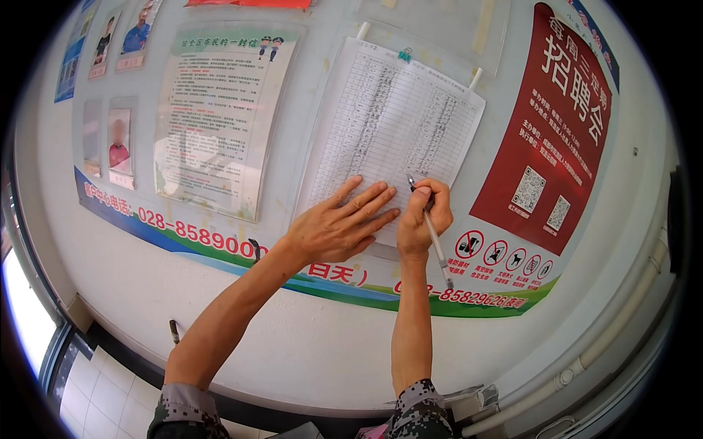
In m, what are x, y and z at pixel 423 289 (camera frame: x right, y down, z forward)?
(0.124, 0.104, 0.322)

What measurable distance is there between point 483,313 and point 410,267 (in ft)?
1.18

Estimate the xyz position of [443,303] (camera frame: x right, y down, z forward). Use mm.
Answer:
(223, 183, 443)

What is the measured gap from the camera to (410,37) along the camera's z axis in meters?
0.21

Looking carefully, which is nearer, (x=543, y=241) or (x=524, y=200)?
(x=524, y=200)

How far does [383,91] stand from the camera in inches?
9.54

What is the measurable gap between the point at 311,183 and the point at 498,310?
23.28 inches

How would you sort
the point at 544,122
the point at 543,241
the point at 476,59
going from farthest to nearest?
the point at 543,241 > the point at 544,122 > the point at 476,59

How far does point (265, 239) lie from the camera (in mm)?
360

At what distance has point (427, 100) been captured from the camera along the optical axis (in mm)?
245

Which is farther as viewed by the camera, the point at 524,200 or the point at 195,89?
the point at 524,200

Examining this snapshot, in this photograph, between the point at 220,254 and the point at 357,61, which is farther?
the point at 220,254

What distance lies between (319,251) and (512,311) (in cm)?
62.2

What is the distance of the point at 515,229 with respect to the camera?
356 mm

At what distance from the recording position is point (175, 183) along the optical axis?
294 millimetres

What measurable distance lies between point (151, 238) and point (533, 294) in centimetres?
98.9

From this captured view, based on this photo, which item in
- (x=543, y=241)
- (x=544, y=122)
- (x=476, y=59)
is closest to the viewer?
(x=476, y=59)

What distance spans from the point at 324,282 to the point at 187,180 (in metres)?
0.30

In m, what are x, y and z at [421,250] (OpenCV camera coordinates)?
(0.109, 0.040, 0.300)

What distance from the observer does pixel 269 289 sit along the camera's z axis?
0.28 meters

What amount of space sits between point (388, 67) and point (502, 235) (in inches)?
14.40

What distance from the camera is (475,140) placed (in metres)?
0.28

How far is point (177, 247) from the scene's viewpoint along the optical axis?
371mm
